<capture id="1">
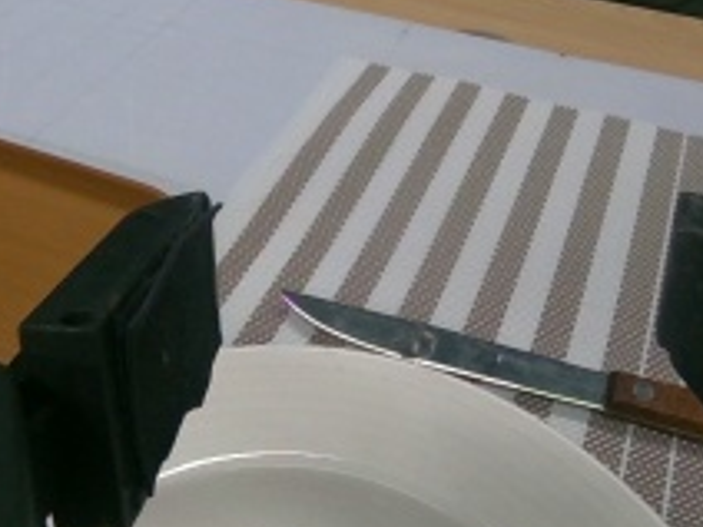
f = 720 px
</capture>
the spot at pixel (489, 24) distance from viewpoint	394 millimeters
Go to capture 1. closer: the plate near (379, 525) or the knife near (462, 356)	The plate
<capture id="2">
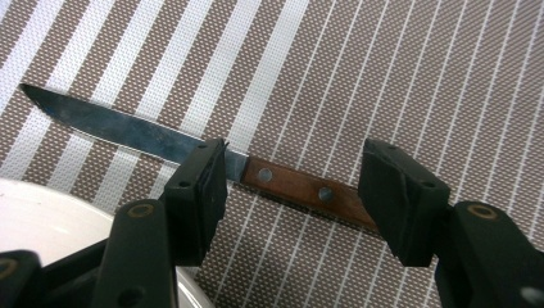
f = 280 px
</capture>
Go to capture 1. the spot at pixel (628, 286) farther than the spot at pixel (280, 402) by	60 millimeters
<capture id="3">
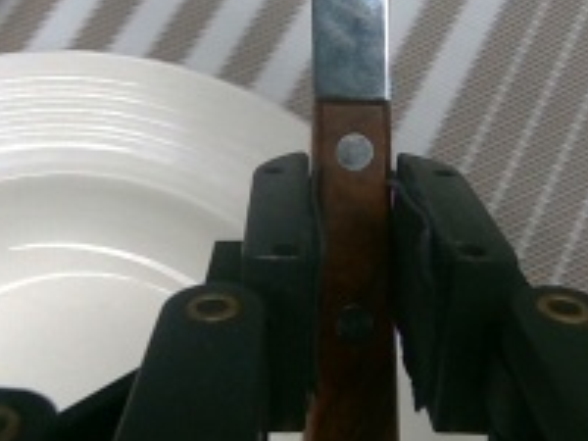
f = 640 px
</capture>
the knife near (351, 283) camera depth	93 millimeters
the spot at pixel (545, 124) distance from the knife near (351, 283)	131 millimeters
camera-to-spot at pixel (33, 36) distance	196 millimeters
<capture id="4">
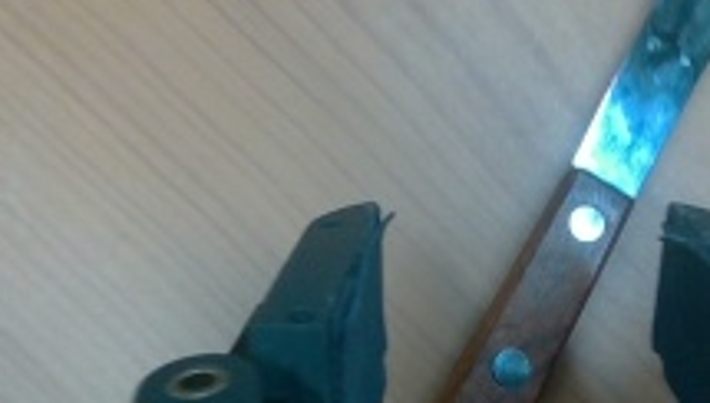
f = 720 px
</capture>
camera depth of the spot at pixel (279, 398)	74 millimeters
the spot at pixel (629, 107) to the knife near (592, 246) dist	30 millimeters
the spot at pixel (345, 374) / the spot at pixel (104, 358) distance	61 millimeters
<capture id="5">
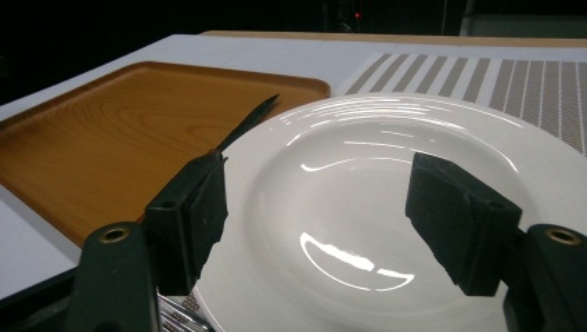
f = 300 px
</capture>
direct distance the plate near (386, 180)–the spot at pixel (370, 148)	31 millimeters
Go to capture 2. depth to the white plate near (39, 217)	92 millimeters
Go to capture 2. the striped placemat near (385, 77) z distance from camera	139 millimeters
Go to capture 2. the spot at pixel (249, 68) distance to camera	137 millimeters
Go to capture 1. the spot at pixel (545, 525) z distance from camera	164 millimeters
